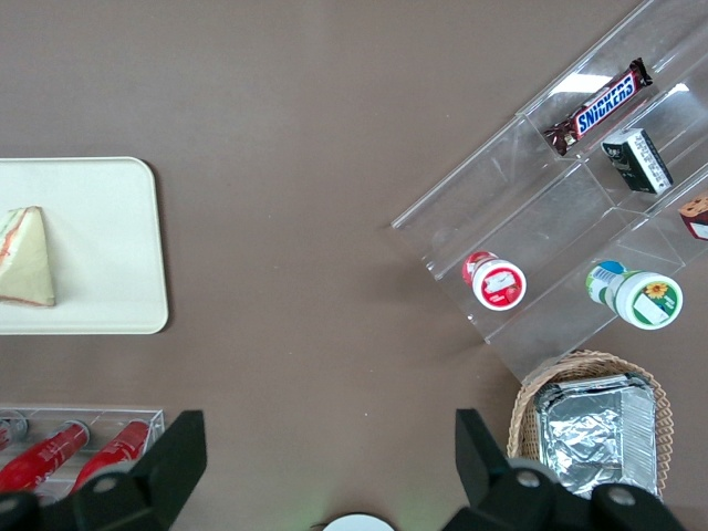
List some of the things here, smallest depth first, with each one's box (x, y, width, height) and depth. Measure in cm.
1. white plastic bottle: [461, 251, 66, 60], 42.9 cm
2. clear plastic bin: [486, 216, 199, 163], 57.3 cm
3. clear plastic bin: [394, 117, 175, 163], 58.1 cm
4. clear plastic organizer: [392, 0, 316, 379], 59.4 cm
5. wicker basket: [507, 351, 167, 142], 61.6 cm

